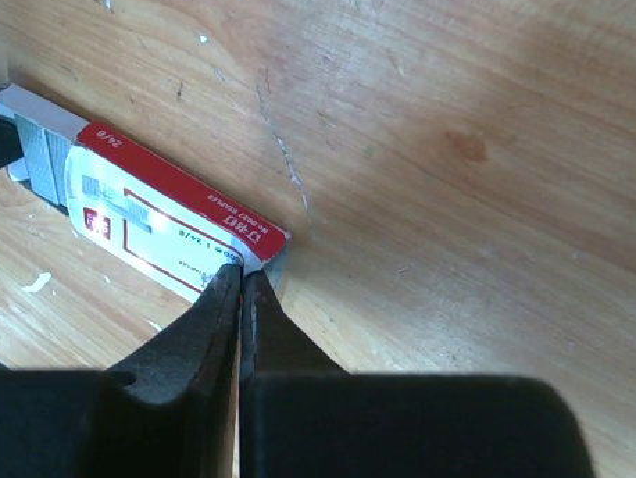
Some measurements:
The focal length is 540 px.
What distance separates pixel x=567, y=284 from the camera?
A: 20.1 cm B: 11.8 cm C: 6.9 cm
B
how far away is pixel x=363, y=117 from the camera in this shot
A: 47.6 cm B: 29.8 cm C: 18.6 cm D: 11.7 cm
D
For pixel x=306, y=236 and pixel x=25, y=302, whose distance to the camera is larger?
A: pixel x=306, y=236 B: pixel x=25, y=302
B
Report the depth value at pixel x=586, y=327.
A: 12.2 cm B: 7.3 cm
A
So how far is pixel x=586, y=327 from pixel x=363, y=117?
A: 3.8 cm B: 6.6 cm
B
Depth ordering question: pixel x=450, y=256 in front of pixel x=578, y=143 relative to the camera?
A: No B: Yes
A
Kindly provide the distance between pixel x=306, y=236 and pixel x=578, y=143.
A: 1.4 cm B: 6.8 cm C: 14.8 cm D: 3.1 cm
B
